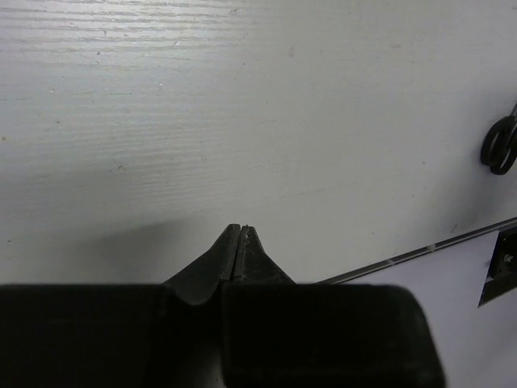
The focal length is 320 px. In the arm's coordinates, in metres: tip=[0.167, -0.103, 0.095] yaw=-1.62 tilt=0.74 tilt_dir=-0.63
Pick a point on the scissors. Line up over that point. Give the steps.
Scissors: at (499, 143)
Where the gripper would land: (190, 190)
Offset right in the picture ≈ 0.354 m
Offset up in the picture ≈ 0.017 m
Picture right, in the arm's axes = (cos(yaw), sin(yaw)) = (cos(-1.62), sin(-1.62)) = (-0.049, -0.999)
Picture up, in the arm's axes = (-sin(yaw), cos(yaw)) = (0.999, -0.049)
Move = offset right * picture right + offset up * picture up = 0.354 * (-0.049, -0.999) + 0.017 * (0.999, -0.049) = (0.000, -0.354) m
Target = tip + move = (0.167, -0.103) + (0.000, -0.354) = (0.167, -0.457) m
Distance to move = sqrt(0.000^2 + (-0.354)^2) = 0.354 m
Lined up before moving (within 0.02 m)? 0.354 >= 0.02, so no
